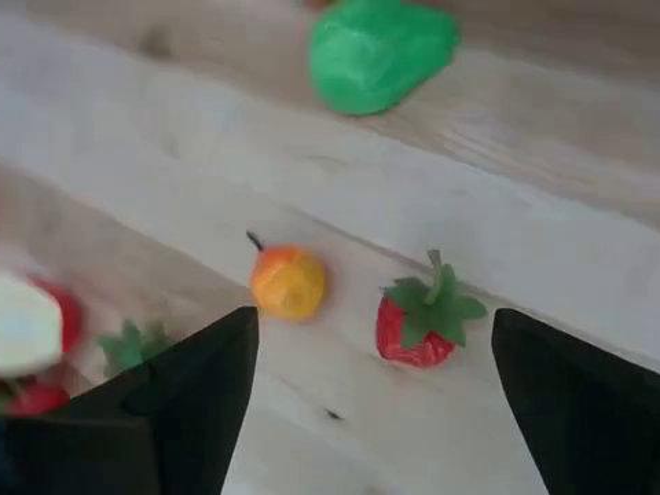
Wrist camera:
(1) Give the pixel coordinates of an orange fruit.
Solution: x=289, y=281
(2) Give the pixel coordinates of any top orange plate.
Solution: This photo doesn't show any top orange plate.
